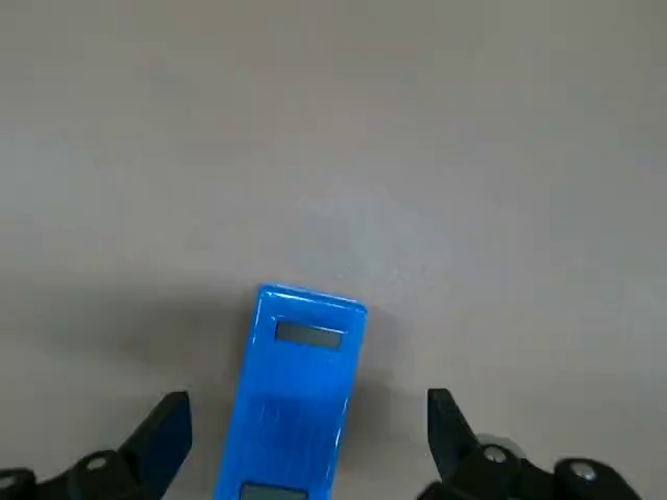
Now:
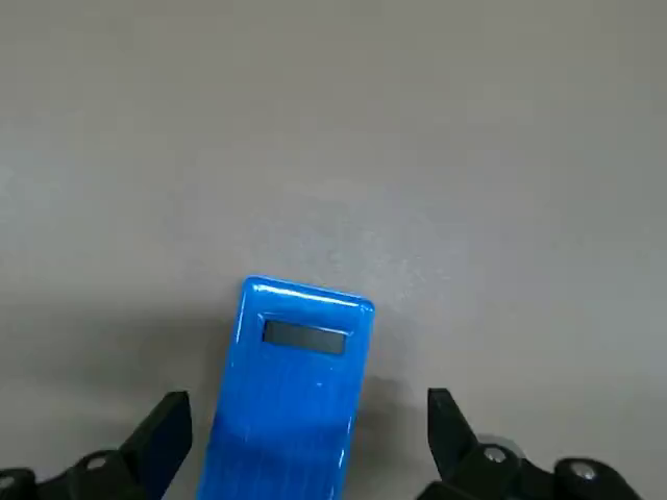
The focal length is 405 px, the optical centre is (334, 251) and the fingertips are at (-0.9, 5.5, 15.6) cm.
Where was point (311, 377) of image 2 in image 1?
[313, 368]
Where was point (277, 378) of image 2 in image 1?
[286, 369]
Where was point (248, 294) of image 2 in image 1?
[263, 300]
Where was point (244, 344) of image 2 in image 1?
[259, 341]
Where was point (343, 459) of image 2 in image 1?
[339, 437]
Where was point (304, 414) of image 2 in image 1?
[307, 398]
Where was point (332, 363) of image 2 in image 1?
[331, 356]
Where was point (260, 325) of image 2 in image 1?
[273, 325]
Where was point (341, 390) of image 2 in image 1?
[337, 379]
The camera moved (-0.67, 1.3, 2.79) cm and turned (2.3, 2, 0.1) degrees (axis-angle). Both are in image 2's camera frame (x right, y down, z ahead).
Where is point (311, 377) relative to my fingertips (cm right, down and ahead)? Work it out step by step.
In image 1: (313, 368)
Lens distortion: small
Without the rotation = (313, 368) rotated by (-2.3, -2, -0.1) degrees = (299, 386)
Parallax in x = 299 - 311 = -12 px
Pixels from centre = 299 - 334 = -35 px
Depth = (focal length * move right - pixels from centre * move ahead) / parallax = (405 * (-0.67) - (-35) * 2.79) / (-12) = (-271.35 - (-97.65)) / (-12) = -173.7 / (-12) = 14.5 cm
Right of the camera = (x - centre x) * depth / focal length = (311 - 334) * 14.5 / 405 = -0.8 cm
Down from the camera = (y - centre y) * depth / focal length = (377 - 251) * 14.5 / 405 = 4.5 cm
Offset = (right, down, depth) - fingertips = (-0.8, 4.5, 14.5) - (-0.9, 5.5, 15.6) = (0.1, -1.0, -1.1) cm
If I closed now, would that point be between the fingertips? maybe
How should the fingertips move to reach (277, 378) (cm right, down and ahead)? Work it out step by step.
In image 1: (286, 369)
Lens distortion: small
Without the rotation = (286, 369) rotated by (-2.3, -2, -0.1) degrees = (271, 388)
Parallax in y = 388 - 378 = 10 px
Pixels from centre = 388 - 251 = 137 px
Depth = (focal length * move down - pixels from centre * move ahead) / parallax = (405 * 1.3 - 137 * 2.79) / 10 = (526.5 - 382.23) / 10 = 144.27 / 10 = 14.4 cm
Right of the camera = (x - centre x) * depth / focal length = (277 - 334) * 14.4 / 405 = -2.0 cm
Down from the camera = (y - centre y) * depth / focal length = (378 - 251) * 14.4 / 405 = 4.5 cm
Offset = (right, down, depth) - fingertips = (-2.0, 4.5, 14.4) - (-0.9, 5.5, 15.6) = (-1.1, -1.0, -1.2) cm
If I closed now, would that point be between the fingertips? maybe
